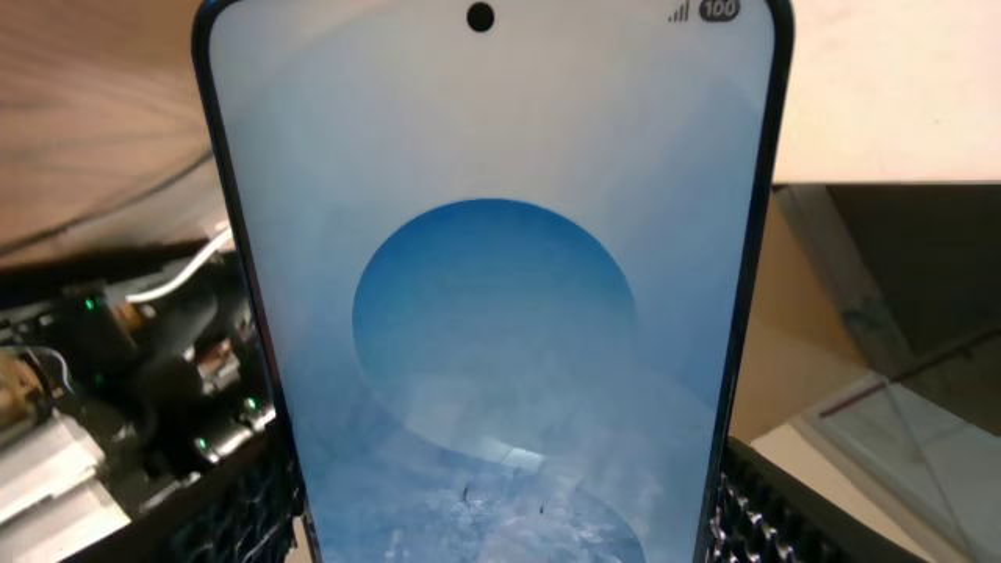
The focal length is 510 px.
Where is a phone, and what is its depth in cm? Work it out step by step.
Pixel: (495, 157)
Opposite edges: (249, 281), (753, 281)
Apparent span = 753 - 249 = 504 px
Actual span ~ 7.7 cm
Distance = focal length * actual span / apparent span = 510 * 7.7 / 504 = 7.8 cm
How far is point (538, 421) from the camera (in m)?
0.086
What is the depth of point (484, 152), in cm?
7.1
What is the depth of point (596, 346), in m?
0.081
